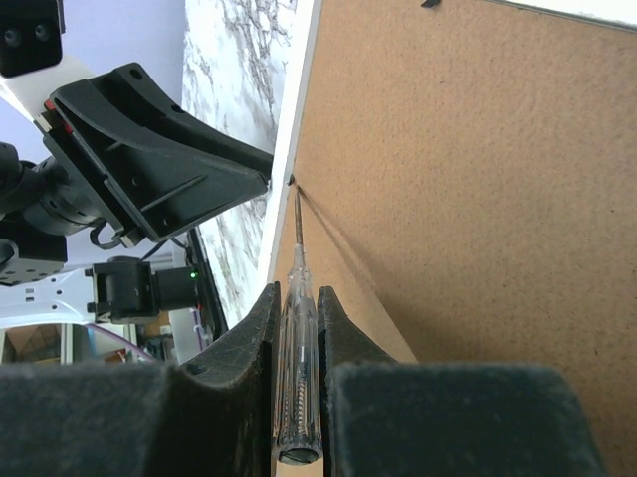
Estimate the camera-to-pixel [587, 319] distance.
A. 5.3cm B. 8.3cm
B
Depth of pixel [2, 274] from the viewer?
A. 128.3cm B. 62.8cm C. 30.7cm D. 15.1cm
C
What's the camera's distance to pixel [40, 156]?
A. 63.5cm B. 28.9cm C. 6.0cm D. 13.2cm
A
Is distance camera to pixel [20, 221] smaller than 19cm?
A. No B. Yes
A
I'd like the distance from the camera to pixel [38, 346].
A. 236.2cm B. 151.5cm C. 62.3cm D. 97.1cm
A
